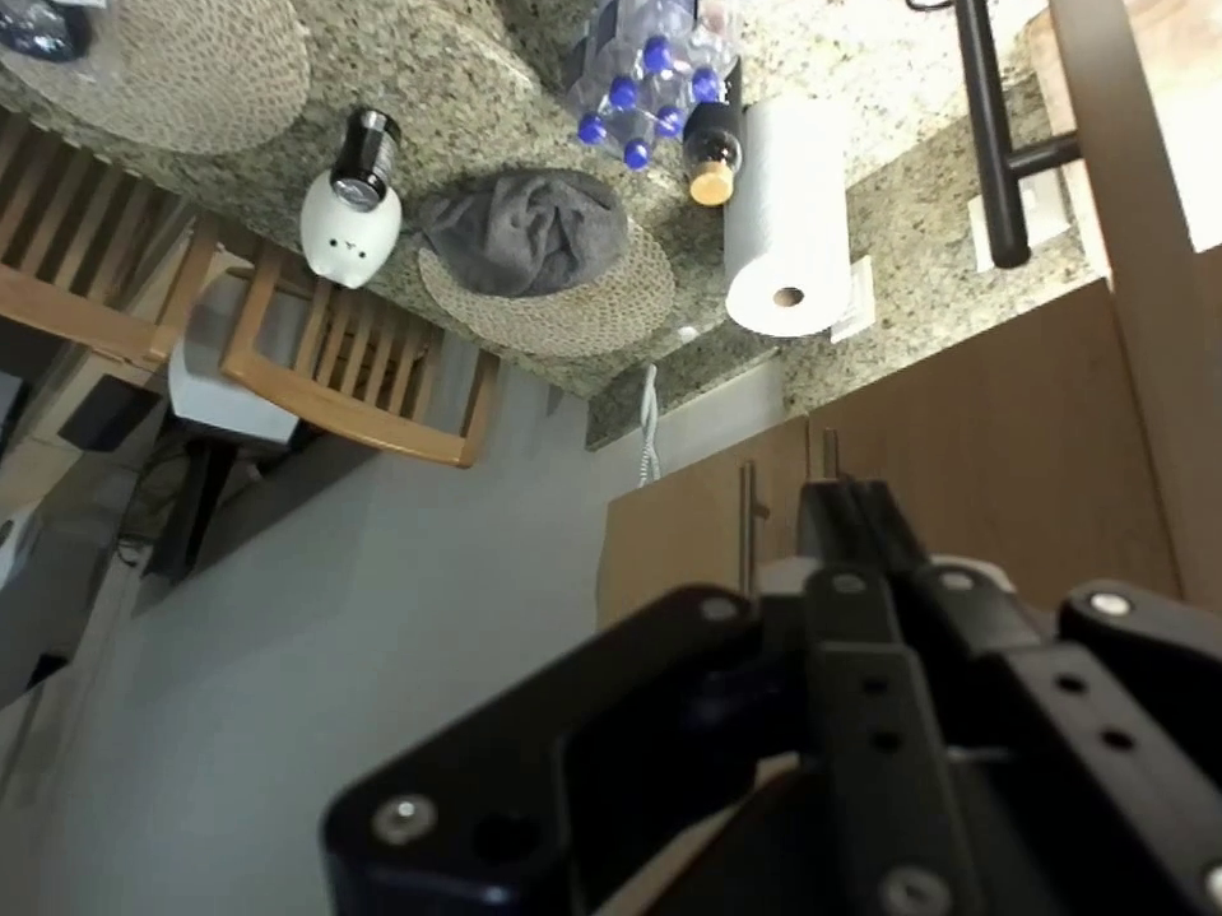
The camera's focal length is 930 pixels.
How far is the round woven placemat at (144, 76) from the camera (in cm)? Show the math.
True size ~ 33.4 cm
Opposite edges: (18, 76), (310, 76)
Apparent size = 310 - 18 = 292 px
Distance = focal length * true size / apparent size = 930 * 33.4 / 292 = 106.4 cm
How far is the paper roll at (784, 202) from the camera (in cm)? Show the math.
True size ~ 30.8 cm
Opposite edges: (780, 98), (790, 335)
Apparent size = sqrt((790 - 780)**2 + (335 - 98)**2) = 237 px
Distance = focal length * true size / apparent size = 930 * 30.8 / 237 = 120.9 cm
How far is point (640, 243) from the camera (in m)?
1.31
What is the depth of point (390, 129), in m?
1.13
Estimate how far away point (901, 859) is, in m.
0.07
